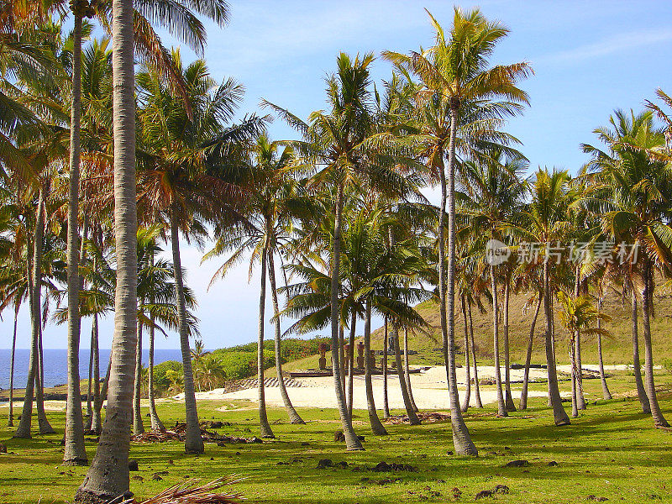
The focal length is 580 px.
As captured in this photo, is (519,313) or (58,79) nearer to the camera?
(58,79)

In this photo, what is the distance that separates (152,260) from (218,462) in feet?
37.2

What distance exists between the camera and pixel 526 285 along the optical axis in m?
30.4

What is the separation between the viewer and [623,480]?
495 inches

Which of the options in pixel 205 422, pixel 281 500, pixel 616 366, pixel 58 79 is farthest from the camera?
pixel 616 366

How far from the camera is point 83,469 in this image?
1431cm

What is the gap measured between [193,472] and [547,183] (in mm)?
17419

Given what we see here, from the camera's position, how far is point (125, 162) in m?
10.5

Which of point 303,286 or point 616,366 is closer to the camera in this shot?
point 303,286

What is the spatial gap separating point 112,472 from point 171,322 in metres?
14.9

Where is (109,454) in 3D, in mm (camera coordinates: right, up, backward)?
(-3727, -3326, -9555)

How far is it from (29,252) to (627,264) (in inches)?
939

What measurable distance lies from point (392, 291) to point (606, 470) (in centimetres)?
1021

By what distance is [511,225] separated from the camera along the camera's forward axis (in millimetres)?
23859

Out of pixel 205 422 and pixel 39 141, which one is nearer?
pixel 39 141

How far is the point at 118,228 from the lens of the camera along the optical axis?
1041cm

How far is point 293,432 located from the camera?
979 inches

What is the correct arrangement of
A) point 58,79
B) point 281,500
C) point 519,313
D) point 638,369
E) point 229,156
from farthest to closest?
point 519,313
point 638,369
point 229,156
point 58,79
point 281,500

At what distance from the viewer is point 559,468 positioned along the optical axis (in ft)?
46.5

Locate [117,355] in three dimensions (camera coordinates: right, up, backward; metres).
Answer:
(-3.72, -1.76, -9.86)

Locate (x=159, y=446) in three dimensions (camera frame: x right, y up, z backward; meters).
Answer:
(-6.27, -6.90, -20.58)

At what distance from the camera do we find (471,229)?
27.5m

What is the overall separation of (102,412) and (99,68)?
83.6 ft
